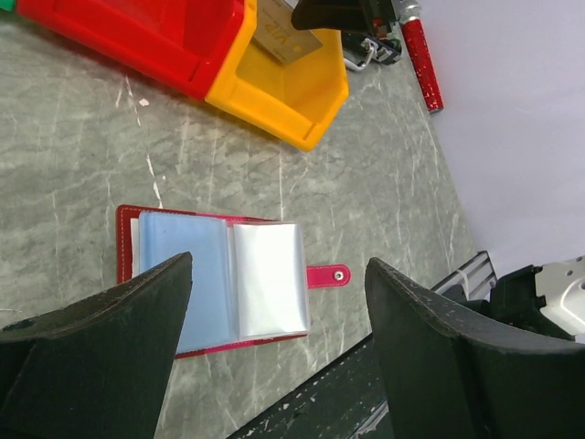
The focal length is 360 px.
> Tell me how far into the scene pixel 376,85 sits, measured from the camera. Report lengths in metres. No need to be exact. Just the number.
0.57
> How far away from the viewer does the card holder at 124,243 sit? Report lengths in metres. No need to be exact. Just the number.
0.23
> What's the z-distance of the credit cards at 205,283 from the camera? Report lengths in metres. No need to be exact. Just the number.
0.26
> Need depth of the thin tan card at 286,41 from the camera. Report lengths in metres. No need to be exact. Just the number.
0.37
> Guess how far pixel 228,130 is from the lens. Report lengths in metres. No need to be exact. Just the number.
0.33
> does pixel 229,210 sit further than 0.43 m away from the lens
no
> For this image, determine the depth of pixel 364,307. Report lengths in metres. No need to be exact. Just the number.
0.40
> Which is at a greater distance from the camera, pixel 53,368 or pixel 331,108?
pixel 331,108
